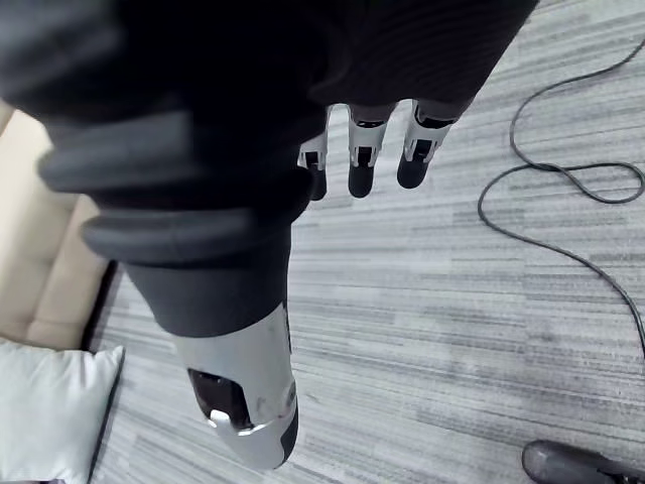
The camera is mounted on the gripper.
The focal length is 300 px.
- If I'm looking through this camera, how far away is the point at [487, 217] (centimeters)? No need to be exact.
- Around 63 cm.
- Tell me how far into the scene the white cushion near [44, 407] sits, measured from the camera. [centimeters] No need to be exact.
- The white cushion near [44, 407] sits about 90 cm away.
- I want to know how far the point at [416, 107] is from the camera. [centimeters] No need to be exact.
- Close to 12 cm.
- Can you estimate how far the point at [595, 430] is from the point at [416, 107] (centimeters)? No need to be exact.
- Looks like 62 cm.
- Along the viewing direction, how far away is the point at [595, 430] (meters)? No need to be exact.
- About 0.46 m.
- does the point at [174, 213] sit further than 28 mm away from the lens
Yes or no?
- yes
